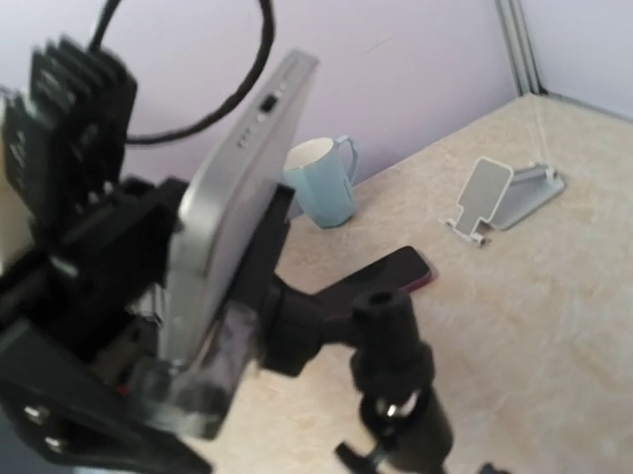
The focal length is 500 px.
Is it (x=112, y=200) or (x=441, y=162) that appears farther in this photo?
(x=441, y=162)

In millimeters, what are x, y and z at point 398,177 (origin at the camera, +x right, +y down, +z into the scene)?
(133, -92, 766)

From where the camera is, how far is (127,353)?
0.21 metres

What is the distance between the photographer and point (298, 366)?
0.14 meters

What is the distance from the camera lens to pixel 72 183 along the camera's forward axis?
0.14 metres

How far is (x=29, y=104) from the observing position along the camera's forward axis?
0.381 feet

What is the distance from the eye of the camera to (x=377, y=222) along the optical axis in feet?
2.25

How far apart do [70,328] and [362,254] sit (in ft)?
1.60

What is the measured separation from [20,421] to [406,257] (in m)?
0.48

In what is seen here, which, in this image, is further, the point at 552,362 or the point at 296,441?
the point at 296,441

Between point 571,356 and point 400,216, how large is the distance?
1.079 feet

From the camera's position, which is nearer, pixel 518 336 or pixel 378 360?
pixel 378 360

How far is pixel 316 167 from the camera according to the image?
2.144ft

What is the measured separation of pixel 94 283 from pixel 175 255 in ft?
0.37

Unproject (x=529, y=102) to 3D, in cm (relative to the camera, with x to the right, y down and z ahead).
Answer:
(36.6, -22.7, 79.3)

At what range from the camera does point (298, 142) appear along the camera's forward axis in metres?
0.80

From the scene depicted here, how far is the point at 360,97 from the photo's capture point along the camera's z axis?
2.606ft

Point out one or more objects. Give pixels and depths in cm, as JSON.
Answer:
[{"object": "small silver stand", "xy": [499, 197], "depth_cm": 53.9}, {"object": "light blue mug", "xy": [321, 183], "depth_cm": 67.0}]
